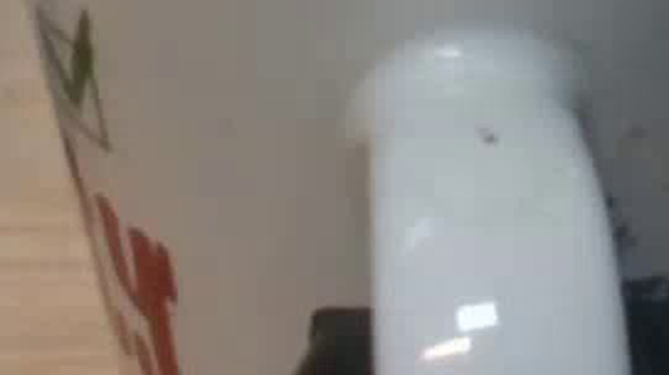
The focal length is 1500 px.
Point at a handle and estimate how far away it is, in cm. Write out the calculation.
Pixel: (499, 361)
Opposite edges: (374, 344), (623, 326)
Size in the image = √((623 - 374)² + (344 - 326)²) = 250 px
Physical size ≈ 1.5 cm
Distance from the camera = focal length × physical size / size in the image = 1500 × 1.5 / 250 = 9.0 cm
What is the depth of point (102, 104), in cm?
14.3
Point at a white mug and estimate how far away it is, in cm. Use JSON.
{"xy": [332, 33], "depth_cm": 12.4}
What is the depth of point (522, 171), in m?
0.104
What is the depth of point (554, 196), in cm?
10.2
